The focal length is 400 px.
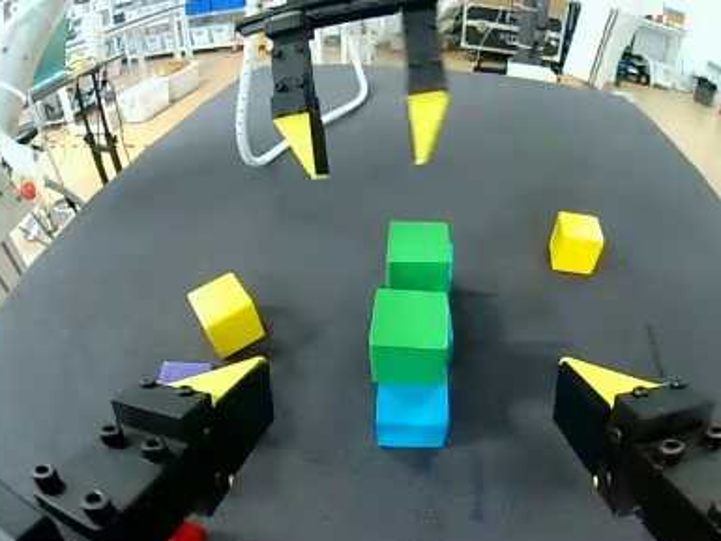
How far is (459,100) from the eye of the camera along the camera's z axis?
18.92 inches

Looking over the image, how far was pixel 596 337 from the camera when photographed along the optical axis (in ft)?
0.670

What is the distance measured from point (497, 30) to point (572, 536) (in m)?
3.811

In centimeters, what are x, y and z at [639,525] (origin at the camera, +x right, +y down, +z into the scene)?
(11.9, 12.6, 12.1)

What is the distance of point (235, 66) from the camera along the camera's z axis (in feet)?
11.188

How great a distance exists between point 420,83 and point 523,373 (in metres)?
0.162

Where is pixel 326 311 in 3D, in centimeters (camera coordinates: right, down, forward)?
(-2.0, 2.5, 23.6)

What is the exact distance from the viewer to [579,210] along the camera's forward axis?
0.974ft

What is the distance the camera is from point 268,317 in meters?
0.235

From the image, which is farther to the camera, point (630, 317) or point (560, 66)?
point (560, 66)

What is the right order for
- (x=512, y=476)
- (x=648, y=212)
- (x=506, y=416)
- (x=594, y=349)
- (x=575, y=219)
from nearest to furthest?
(x=512, y=476), (x=506, y=416), (x=594, y=349), (x=575, y=219), (x=648, y=212)

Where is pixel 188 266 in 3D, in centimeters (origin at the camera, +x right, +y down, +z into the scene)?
(-12.6, 0.0, 26.9)

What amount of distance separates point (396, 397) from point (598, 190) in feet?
0.949

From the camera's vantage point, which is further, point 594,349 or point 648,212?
point 648,212

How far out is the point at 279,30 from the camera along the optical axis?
188mm

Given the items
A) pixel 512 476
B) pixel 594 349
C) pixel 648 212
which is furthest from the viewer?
pixel 648 212

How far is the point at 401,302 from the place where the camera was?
0.162 m

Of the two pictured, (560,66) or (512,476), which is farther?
(560,66)

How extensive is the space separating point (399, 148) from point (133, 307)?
28.5 centimetres

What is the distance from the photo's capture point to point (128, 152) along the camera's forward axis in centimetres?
217.3

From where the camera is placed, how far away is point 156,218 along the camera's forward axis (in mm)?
316

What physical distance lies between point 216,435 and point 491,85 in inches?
23.29

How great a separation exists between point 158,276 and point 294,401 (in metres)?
0.146
